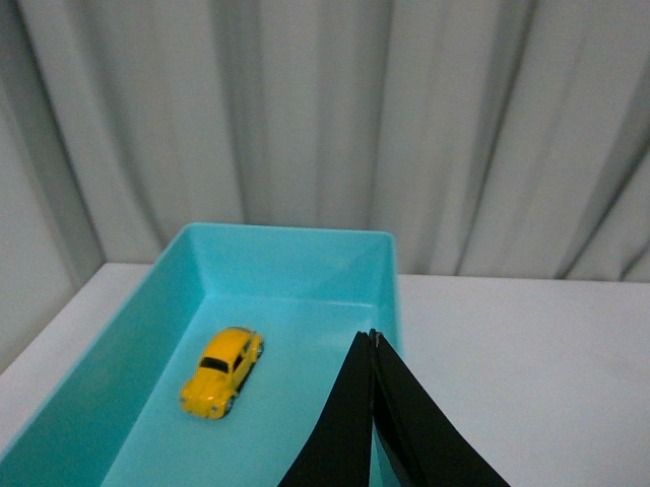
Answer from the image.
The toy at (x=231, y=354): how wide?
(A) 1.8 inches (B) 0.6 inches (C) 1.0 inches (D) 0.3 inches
(A)
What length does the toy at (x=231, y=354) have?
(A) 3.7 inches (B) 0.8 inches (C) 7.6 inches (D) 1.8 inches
(A)
